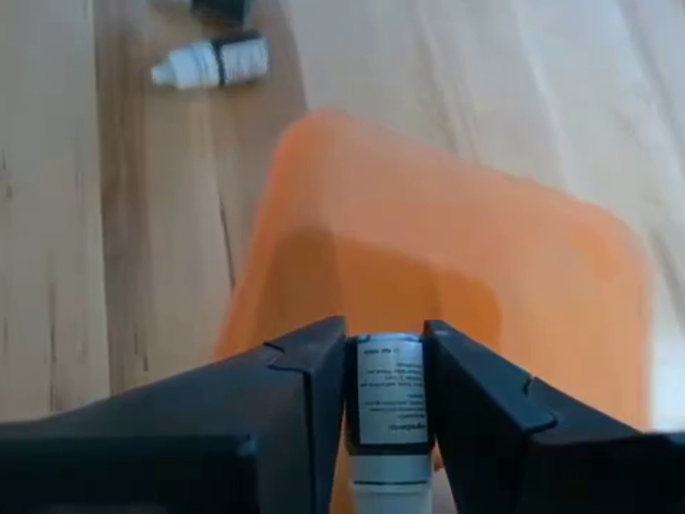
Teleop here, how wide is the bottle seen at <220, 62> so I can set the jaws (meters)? approx. 0.019 m
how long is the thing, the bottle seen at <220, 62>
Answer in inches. approx. 1.9 in
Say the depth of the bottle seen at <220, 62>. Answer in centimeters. approx. 19.1 cm
